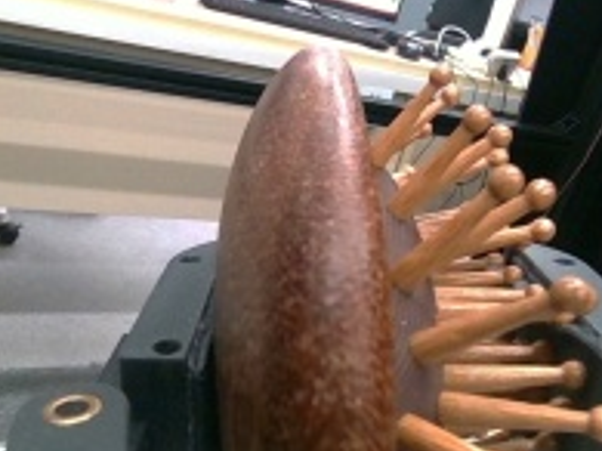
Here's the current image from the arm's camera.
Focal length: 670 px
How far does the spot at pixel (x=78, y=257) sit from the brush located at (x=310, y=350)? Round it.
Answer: They're about 6 ft apart.
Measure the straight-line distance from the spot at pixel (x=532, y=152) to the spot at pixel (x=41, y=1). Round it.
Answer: It comes to 3 ft.
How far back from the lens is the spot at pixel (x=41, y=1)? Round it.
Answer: Roughly 4 ft.
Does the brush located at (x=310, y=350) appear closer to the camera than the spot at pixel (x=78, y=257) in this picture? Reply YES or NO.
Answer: YES
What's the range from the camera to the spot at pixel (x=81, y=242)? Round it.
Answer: The depth is 6 ft.
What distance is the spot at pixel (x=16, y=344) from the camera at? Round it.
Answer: 5 ft.
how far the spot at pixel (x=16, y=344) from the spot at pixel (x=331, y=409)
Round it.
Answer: roughly 5 ft
